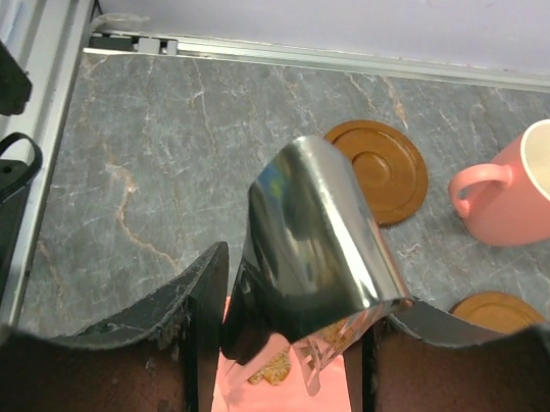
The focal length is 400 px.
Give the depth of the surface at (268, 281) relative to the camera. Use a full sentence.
From the lens, the surface at (268, 281) is about 8.9 cm away.
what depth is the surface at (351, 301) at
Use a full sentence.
The surface at (351, 301) lies at roughly 7.0 cm from the camera.
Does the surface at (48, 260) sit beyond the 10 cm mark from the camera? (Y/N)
Y.
